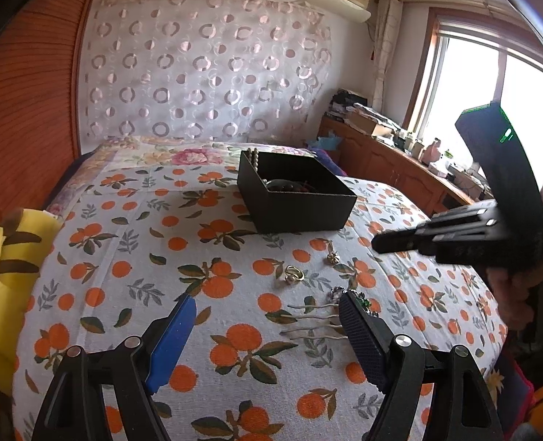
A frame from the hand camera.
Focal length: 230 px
lens-to-spot at (338, 76) distance:
1.9m.
lens-to-spot at (364, 63) distance:
1.9m.
lens-to-spot at (137, 106) distance:
1.5m.
lens-to-spot at (283, 56) distance:
1.7m.
distance from the spot at (364, 63) to the spot at (283, 56):
1.0m.
the spot at (137, 106) → the spot at (360, 382) length:
2.2m.
the spot at (213, 380) to the spot at (338, 76) straight line:
2.5m.
